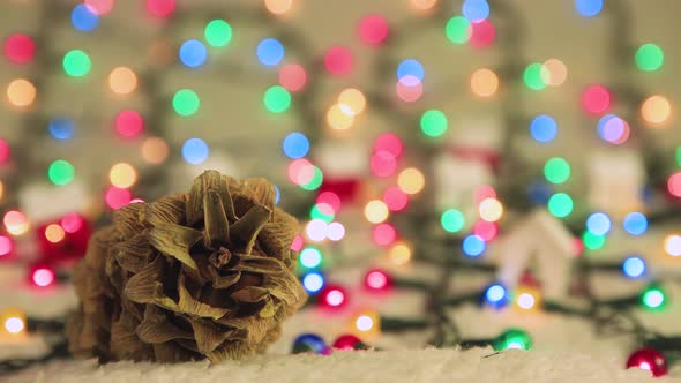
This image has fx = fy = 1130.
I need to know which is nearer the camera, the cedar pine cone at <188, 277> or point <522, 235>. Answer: the cedar pine cone at <188, 277>
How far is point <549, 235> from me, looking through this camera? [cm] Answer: 44.4 cm
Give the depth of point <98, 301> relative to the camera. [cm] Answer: 34.0 cm
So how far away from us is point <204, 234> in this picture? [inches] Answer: 12.5 in
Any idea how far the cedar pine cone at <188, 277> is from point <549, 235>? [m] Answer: 0.178 m
